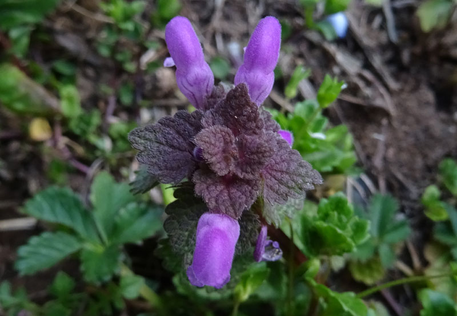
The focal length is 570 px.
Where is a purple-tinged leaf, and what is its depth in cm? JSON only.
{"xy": [168, 146], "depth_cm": 7.0}
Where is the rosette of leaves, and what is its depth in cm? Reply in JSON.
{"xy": [221, 166], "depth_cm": 6.7}
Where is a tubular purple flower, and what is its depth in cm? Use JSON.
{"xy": [189, 61], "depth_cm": 7.6}
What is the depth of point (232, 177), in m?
0.070
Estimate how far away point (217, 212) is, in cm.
6.8
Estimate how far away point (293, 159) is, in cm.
7.0
